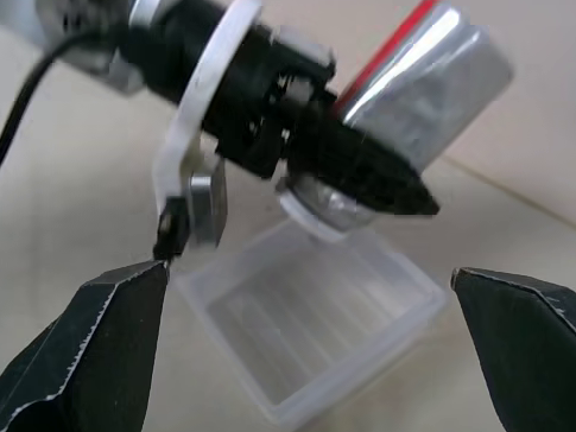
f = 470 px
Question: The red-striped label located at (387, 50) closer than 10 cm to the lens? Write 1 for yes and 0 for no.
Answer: 0

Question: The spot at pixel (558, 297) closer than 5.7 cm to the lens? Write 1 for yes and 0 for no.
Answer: 0

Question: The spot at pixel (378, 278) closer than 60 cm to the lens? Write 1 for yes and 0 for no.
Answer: 1

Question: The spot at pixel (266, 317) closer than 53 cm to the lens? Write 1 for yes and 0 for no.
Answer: 1

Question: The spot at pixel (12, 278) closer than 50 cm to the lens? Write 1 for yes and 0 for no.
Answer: 1

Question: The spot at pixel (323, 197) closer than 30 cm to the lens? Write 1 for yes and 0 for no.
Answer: 1

